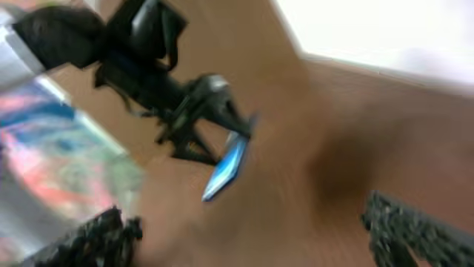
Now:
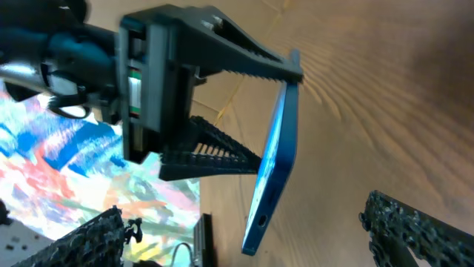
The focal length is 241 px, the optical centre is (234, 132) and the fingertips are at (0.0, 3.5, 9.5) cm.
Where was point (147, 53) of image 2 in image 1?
[195, 110]
